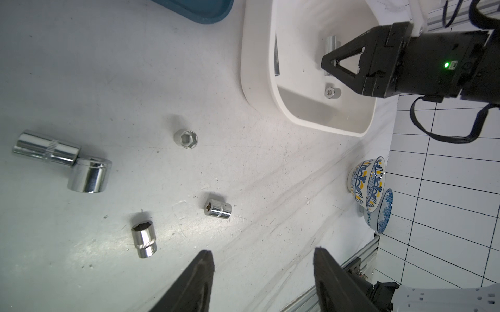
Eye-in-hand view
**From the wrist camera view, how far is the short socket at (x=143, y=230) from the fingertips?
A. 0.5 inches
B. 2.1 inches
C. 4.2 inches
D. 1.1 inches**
C

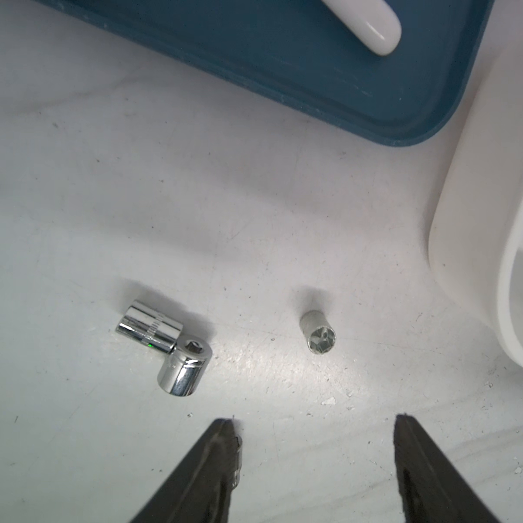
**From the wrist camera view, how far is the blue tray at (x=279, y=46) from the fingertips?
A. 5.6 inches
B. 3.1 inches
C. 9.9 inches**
A

